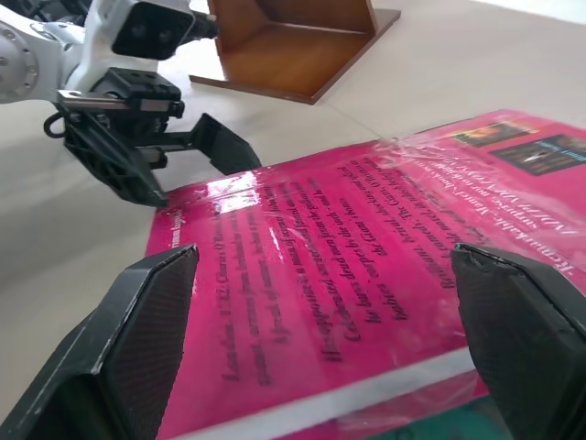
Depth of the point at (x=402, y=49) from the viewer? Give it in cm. It's 43.3 centimeters away.
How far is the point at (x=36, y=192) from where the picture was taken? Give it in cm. 31.0 centimeters, roughly.
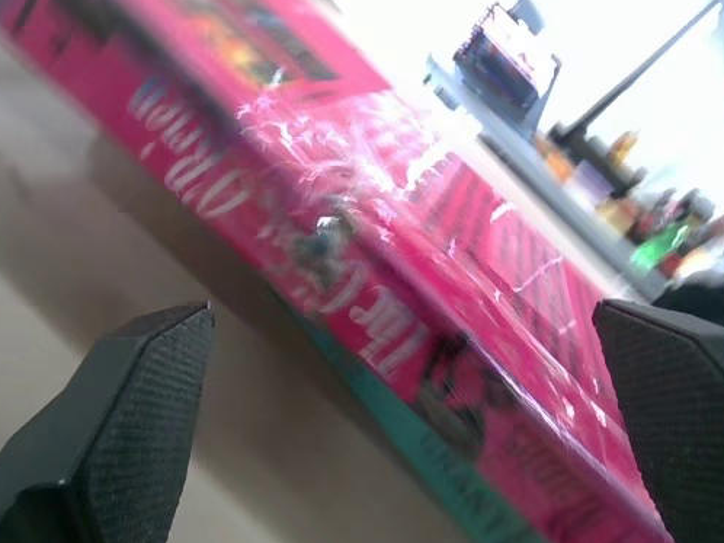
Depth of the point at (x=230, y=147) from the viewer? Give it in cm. It's 12.7 centimeters away.
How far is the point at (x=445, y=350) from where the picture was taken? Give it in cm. 13.0 centimeters, roughly.
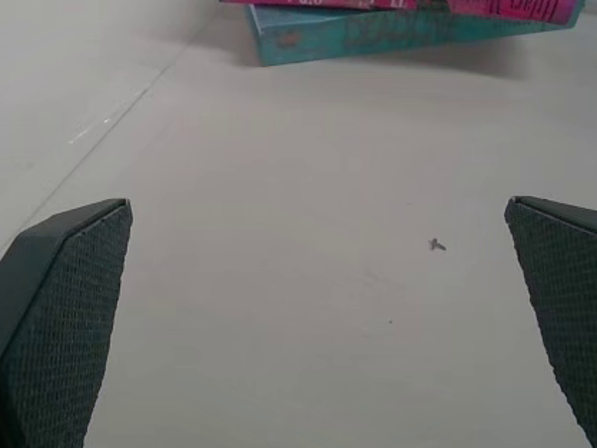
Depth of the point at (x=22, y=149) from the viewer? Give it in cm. It's 31.2 centimeters away.
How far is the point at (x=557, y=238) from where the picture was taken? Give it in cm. 8.9 centimeters, roughly.
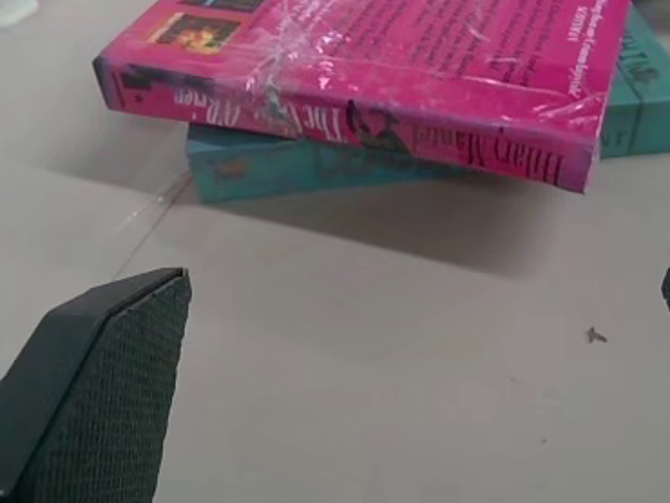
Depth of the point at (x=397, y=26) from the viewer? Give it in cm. It's 32.5 centimeters away.
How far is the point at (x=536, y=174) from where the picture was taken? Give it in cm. 27.0 centimeters, roughly.
